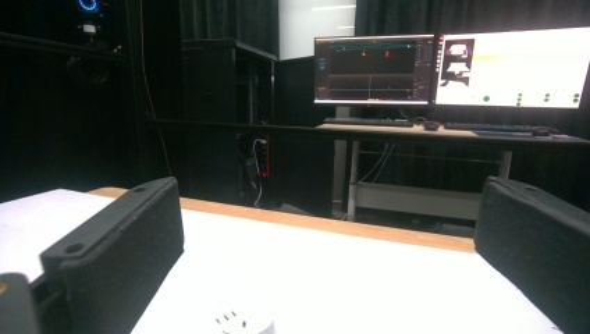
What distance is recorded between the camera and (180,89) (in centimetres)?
154.2

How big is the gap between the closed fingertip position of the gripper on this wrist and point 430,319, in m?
0.245

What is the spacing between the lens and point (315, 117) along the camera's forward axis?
214.7cm

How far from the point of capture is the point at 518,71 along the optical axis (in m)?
1.422

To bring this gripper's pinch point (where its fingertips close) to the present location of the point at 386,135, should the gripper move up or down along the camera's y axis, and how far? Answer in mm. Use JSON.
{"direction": "up", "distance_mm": 126}

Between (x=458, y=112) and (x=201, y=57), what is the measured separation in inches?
62.17

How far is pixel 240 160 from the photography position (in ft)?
6.648

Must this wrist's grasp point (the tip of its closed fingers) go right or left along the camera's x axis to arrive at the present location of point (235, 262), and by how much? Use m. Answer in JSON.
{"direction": "left", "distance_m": 0.079}

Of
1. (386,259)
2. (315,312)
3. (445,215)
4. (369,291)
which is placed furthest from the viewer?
(445,215)

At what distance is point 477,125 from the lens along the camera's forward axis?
1411mm

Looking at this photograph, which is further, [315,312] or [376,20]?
[376,20]

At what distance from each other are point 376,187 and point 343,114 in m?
0.508

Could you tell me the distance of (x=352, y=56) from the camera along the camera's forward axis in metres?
1.680

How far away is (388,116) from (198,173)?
1208 mm

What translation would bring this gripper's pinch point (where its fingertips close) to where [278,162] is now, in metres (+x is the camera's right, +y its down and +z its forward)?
(-0.126, -0.054, 2.265)

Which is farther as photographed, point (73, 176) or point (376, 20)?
point (376, 20)

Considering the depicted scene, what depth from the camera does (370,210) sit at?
2.137 m

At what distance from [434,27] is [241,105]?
1.453 metres

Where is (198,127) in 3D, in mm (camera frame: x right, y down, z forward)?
(-406, -172, 1281)

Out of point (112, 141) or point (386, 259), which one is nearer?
point (386, 259)

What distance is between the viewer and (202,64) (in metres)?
1.749

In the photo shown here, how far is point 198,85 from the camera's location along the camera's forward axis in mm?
1777

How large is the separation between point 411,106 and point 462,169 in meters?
0.694

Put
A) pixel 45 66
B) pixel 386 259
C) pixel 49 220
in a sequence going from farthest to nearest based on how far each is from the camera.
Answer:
pixel 45 66, pixel 49 220, pixel 386 259

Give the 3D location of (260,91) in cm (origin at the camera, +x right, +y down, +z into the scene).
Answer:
(-25.4, -59.1, 232.3)

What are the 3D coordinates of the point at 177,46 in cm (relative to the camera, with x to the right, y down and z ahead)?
(-57.7, -60.1, 148.9)

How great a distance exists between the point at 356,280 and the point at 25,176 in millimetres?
1232
